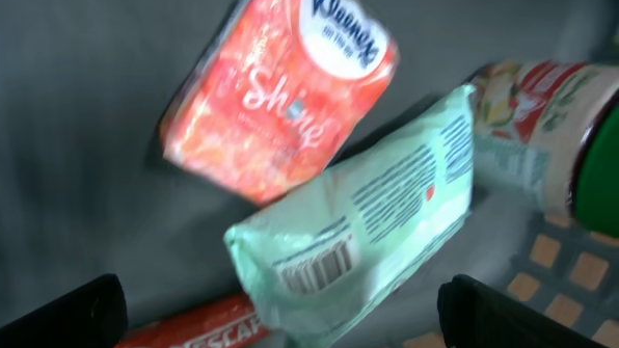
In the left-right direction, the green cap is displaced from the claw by 4.6 inches right.
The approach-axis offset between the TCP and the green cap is 1.5 inches.
